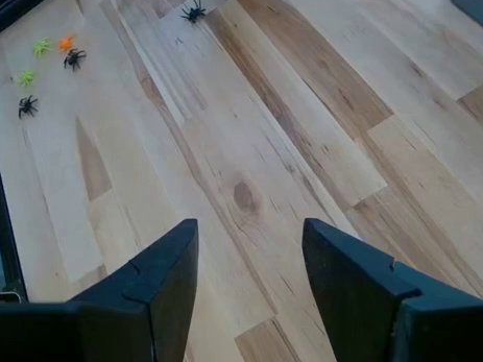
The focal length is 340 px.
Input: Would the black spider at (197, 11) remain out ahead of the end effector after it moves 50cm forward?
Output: no
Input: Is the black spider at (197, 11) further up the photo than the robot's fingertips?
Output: yes
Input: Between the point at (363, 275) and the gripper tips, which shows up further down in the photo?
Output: the point at (363, 275)
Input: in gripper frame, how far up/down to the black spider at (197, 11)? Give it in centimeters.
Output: 9.6 up
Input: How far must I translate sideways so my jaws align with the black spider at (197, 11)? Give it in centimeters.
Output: 4.3 to the left
